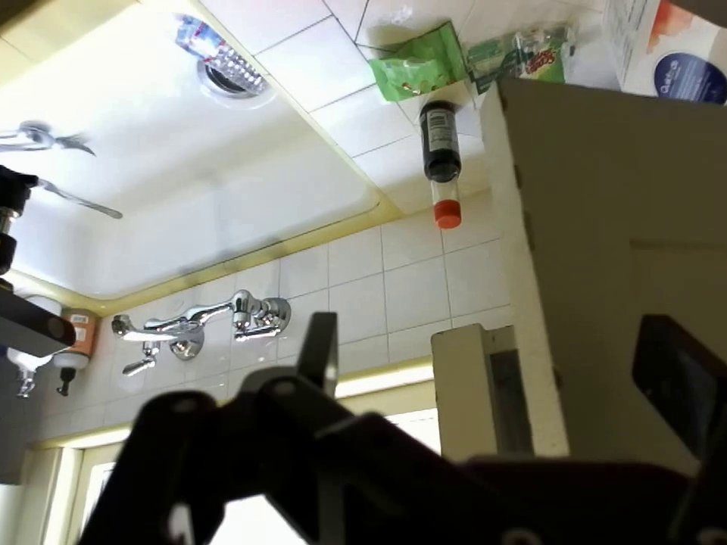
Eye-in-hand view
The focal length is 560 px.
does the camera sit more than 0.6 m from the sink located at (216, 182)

Yes

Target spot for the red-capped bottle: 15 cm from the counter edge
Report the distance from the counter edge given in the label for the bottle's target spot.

15 cm

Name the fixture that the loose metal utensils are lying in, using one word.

Sink

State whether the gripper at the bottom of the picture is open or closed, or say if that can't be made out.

It can't be made out clearly, because the gripper is dark and blurry.

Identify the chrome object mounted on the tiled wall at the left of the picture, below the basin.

A faucet

